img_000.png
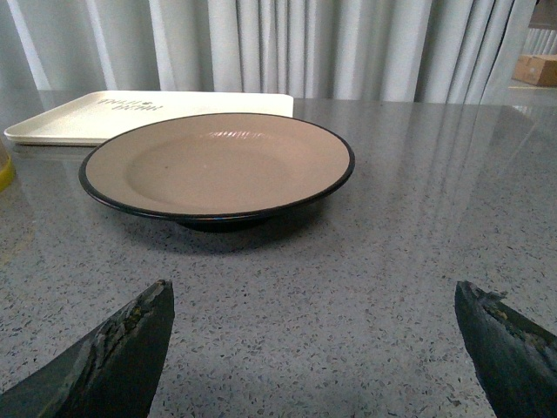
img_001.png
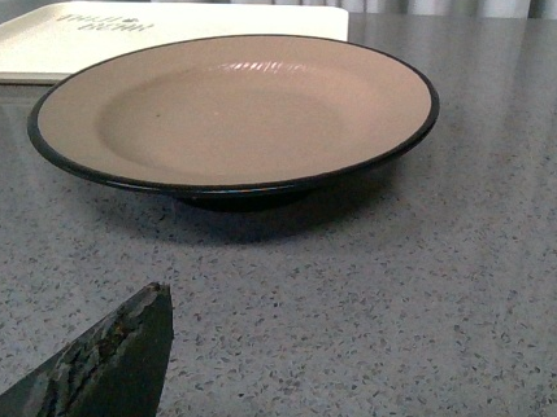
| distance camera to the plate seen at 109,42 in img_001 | 56.9 centimetres |
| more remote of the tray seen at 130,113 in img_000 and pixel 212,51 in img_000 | pixel 212,51 in img_000 |
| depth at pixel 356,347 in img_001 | 20.1 centimetres |
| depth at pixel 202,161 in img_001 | 30.7 centimetres |
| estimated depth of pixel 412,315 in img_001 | 21.2 centimetres |
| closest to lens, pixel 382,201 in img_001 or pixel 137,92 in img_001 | pixel 382,201 in img_001 |
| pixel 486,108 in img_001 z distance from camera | 39.5 centimetres |
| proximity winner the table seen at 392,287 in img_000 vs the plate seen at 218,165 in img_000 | the table |
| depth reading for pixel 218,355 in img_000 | 18.0 centimetres |
